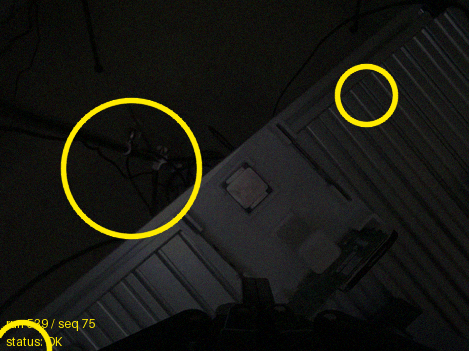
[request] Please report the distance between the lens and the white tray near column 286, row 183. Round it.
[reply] Approximately 38 cm
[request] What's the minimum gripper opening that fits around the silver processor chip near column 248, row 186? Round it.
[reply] Approximately 5 cm
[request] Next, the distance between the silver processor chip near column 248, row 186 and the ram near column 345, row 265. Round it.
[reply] Approximately 15 cm
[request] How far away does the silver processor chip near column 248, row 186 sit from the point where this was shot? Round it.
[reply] Approximately 37 cm
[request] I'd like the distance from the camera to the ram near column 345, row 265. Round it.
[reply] Approximately 32 cm
